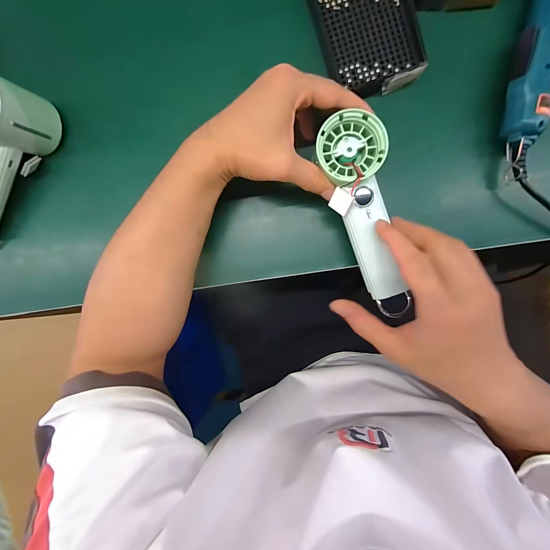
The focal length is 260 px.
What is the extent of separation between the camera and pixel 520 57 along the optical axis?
246 mm

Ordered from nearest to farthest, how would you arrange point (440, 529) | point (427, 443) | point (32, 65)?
point (440, 529)
point (427, 443)
point (32, 65)

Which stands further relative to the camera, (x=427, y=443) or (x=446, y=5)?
(x=446, y=5)

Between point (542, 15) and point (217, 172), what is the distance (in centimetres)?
34.3

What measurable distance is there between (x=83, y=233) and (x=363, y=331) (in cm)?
34.6

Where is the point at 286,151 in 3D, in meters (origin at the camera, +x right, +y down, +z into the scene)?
(0.010, -0.101, 0.210)

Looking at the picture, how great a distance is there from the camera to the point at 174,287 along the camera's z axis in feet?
0.850

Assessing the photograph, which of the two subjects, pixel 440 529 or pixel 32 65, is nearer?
pixel 440 529

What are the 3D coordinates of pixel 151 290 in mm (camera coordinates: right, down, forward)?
(-118, 14, 244)

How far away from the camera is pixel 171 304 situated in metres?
0.266

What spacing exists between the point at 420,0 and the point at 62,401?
0.520 metres

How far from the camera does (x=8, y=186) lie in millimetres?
288

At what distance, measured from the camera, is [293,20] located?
299 mm

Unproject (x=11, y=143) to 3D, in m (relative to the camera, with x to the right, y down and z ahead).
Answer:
(-0.272, -0.136, 0.264)

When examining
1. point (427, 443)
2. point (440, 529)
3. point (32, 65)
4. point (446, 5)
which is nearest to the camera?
point (440, 529)

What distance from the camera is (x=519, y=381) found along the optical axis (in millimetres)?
228

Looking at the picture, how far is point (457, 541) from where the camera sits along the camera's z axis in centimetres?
16.0

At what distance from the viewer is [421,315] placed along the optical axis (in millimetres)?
201

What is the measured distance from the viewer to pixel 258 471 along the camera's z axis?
225 millimetres

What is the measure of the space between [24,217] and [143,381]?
247 mm

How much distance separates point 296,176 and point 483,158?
219 millimetres

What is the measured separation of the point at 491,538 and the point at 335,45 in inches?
16.81

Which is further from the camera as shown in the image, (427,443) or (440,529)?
(427,443)
